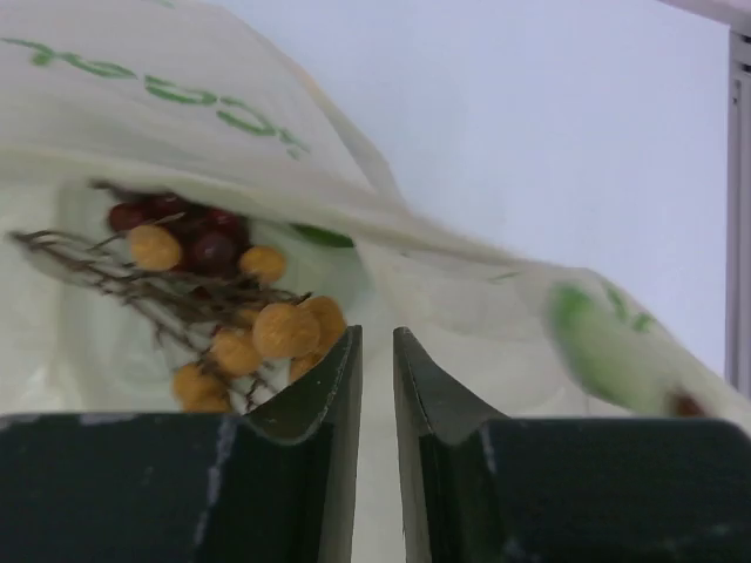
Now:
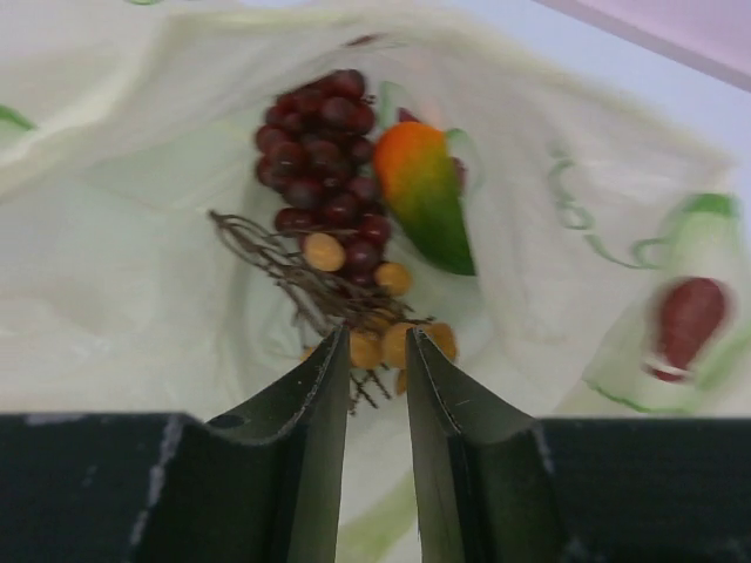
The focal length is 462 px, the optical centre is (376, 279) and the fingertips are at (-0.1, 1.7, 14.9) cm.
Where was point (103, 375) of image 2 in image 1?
out of view
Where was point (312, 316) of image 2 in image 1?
[171, 328]
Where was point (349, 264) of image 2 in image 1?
[195, 259]
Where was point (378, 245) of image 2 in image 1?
[232, 233]
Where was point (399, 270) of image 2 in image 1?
[268, 253]
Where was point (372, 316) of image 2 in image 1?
[240, 311]
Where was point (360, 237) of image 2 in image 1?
[209, 227]
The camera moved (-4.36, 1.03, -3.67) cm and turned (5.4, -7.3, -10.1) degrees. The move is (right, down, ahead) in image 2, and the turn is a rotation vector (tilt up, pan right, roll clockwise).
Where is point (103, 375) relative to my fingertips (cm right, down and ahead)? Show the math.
Same point in image 1: out of view, so can't triangulate
Depth: about 28.3 cm
Right of the camera = (x - centre x) * depth / focal length = (103 - 376) * 28.3 / 462 = -16.7 cm
Down from the camera = (y - centre y) * depth / focal length = (375 - 279) * 28.3 / 462 = 5.9 cm
From the fingertips = (right, down, depth) - fingertips = (-16.7, 5.9, 28.3) - (-0.1, 1.7, 14.9) = (-16.6, 4.2, 13.4) cm
Would the fingertips close on that exact spot? no
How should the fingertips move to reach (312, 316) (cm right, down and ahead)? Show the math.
Same point in image 1: (171, 328)
Lens distortion: small
Corrected for the turn = (171, 328) rotated by (-5.4, 7.3, 10.1) degrees = (227, 338)
Shift in x = 227 - 312 = -85 px
Pixels from centre = 227 - 376 = -149 px
Depth = (focal length * move right - pixels from centre * move ahead) / shift = (462 * (-4.36) - (-149) * (-3.67)) / (-85) = (-2014.32 - 546.83) / (-85) = -2561.15 / (-85) = 30.1 cm
Right of the camera = (x - centre x) * depth / focal length = (312 - 376) * 30.1 / 462 = -4.2 cm
Down from the camera = (y - centre y) * depth / focal length = (316 - 279) * 30.1 / 462 = 2.4 cm
From the fingertips = (right, down, depth) - fingertips = (-4.2, 2.4, 30.1) - (-0.1, 1.7, 14.9) = (-4.1, 0.7, 15.2) cm
Would the fingertips close on that exact spot? no
